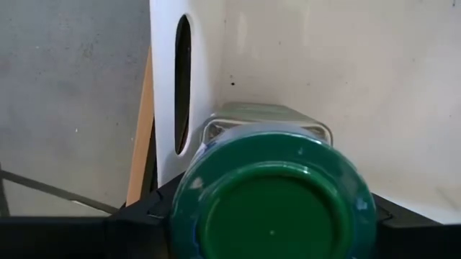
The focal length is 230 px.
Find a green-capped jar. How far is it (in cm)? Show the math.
Position in the image: (274, 194)
Endpoints: (176, 190), (368, 190)
Size in pixels = 368 - 176 = 192 px
Actual size ~ 4.9 cm
Distance = focal length * actual size / size in pixels = 230 * 4.9 / 192 = 5.9 cm
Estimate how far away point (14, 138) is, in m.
1.098
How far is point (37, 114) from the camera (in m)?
1.043
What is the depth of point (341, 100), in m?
0.144
